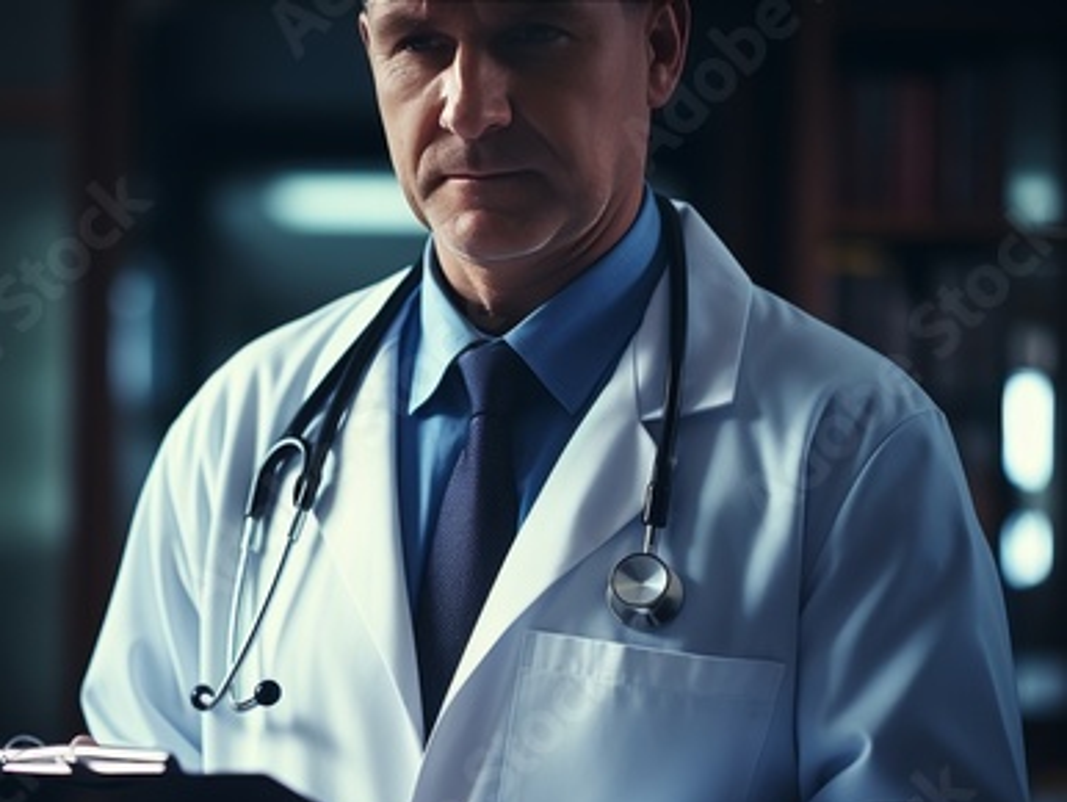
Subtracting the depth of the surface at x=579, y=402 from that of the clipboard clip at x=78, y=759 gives -0.20 m.
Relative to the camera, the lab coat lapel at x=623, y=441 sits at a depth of 1.52 m.
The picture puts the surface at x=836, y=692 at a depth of 1.43 m.
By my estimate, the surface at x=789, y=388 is 1.51 m from the camera.
